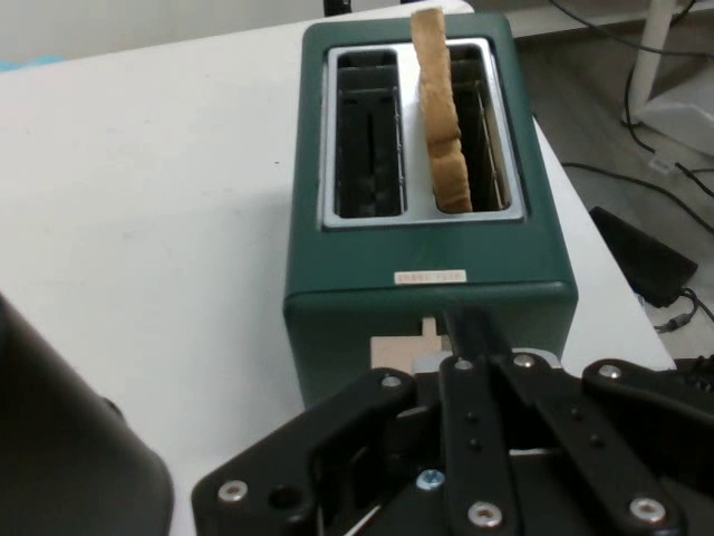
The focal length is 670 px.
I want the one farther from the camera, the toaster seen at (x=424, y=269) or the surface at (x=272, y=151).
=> surface at (x=272, y=151)
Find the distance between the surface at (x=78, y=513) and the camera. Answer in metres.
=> 0.311
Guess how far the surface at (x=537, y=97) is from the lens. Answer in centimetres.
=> 159.6
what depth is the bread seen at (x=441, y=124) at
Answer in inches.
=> 12.0
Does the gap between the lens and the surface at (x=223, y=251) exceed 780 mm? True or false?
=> False.
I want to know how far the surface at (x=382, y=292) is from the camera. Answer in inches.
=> 11.5
